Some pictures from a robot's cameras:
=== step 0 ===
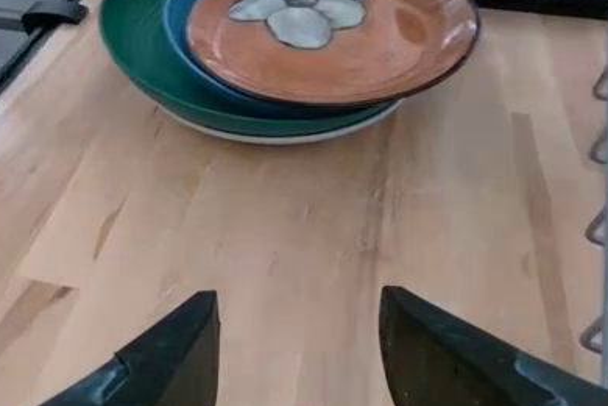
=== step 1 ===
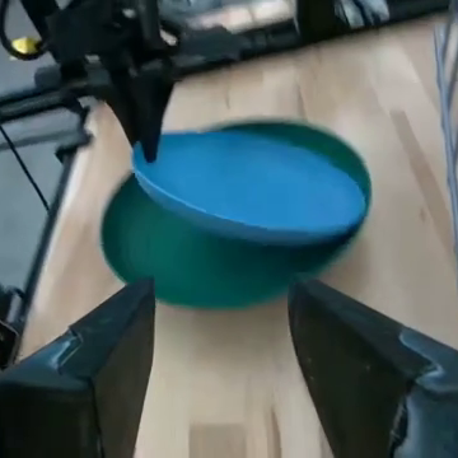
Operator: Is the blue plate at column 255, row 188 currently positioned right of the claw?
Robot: yep
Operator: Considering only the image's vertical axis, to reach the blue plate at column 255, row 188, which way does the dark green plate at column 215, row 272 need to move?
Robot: up
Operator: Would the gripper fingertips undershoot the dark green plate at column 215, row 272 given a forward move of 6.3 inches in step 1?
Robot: yep
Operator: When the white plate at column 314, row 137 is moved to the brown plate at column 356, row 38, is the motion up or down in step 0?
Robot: up
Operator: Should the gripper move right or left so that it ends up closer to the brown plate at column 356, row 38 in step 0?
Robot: right
